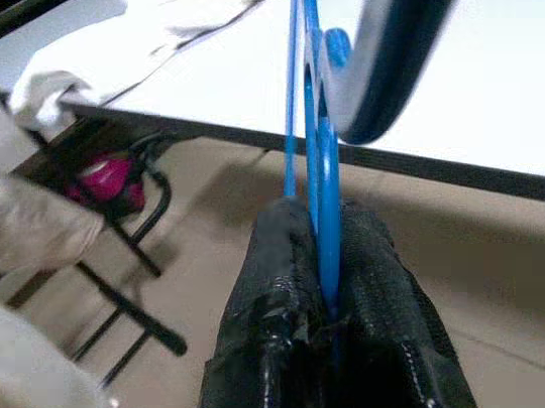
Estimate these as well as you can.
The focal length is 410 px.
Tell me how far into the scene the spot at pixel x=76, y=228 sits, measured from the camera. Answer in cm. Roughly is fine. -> Approximately 75 centimeters
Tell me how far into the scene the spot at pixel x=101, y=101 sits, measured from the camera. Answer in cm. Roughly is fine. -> Approximately 38 centimeters
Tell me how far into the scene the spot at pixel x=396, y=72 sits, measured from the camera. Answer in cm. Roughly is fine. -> Approximately 6 centimeters
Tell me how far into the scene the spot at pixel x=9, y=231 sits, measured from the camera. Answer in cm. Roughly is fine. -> Approximately 68 centimeters
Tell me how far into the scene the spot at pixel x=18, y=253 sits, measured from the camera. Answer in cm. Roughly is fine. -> Approximately 70 centimeters
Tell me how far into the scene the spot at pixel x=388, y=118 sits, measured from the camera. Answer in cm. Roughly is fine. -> Approximately 6 centimeters
